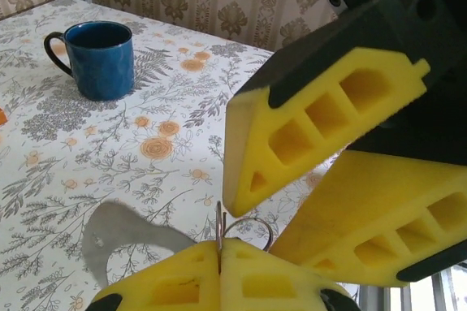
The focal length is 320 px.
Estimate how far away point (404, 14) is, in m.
0.077
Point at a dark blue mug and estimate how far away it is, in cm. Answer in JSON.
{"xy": [88, 53], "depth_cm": 39.7}
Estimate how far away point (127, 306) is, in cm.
6.0
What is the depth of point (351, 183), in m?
0.113
